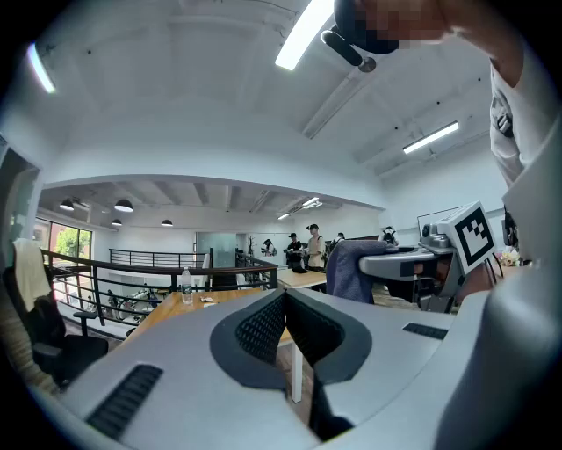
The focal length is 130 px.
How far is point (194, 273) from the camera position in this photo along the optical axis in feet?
4.318

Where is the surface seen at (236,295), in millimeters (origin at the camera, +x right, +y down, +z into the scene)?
(-449, 722, 1205)

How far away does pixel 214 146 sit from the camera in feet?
5.395

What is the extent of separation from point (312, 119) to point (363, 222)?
3490 mm

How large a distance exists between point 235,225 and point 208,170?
4580 mm

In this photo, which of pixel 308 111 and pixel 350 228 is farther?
pixel 350 228

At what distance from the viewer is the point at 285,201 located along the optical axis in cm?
562.8

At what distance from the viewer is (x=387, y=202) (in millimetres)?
3203

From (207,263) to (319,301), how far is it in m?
6.215

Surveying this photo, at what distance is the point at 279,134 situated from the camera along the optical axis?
213.9cm

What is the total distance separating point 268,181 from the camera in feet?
6.120

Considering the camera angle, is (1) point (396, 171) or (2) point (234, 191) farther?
(2) point (234, 191)

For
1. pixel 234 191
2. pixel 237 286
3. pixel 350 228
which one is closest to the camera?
pixel 237 286

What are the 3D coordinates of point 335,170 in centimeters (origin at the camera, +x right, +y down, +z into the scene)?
(111.5, -112.5, 253.6)

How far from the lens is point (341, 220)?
4.760m

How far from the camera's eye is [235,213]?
6.012 metres

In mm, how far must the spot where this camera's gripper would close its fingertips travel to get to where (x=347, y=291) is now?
110

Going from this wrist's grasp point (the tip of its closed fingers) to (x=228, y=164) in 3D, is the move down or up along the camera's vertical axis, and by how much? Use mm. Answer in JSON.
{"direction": "up", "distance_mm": 877}

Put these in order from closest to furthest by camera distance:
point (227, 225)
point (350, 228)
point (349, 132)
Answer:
point (349, 132)
point (350, 228)
point (227, 225)

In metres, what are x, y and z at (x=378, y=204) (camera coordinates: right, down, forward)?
(2.545, -0.518, 2.991)

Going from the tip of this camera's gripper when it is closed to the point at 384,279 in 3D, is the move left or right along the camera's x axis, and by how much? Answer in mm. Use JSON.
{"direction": "right", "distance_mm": 138}

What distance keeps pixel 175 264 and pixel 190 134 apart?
18.725 feet

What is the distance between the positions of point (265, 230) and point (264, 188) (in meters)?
3.977

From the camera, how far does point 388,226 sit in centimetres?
316.0

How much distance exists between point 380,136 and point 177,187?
6252 mm

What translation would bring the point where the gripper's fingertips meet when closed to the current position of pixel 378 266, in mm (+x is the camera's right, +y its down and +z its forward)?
(119, 2, 36)

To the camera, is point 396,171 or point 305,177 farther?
point 396,171
